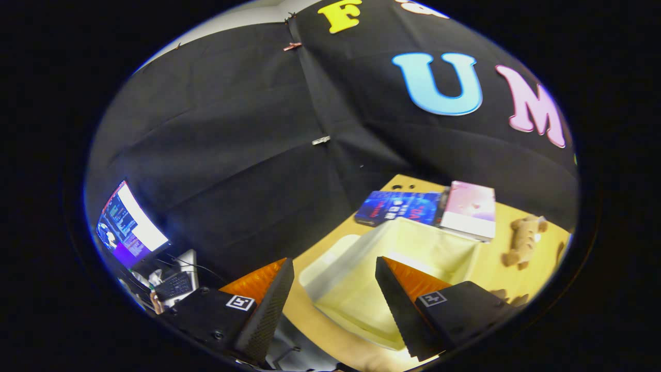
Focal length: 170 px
From the look of it, the spot at pixel <302, 138> is 83.6 cm from the camera.
Between the spot at pixel <347, 129> and the spot at pixel <442, 213>, the lens is nearest to the spot at pixel <442, 213>.
The camera is separated from the spot at pixel <404, 96> by 55.7 cm.
The spot at pixel <390, 92> lies at roughly 58.4 cm from the camera.
In this image, the depth of the spot at pixel <278, 94> is roughly 69.1 cm.
The spot at pixel <211, 268> appears at a camera distance of 62.5 cm.
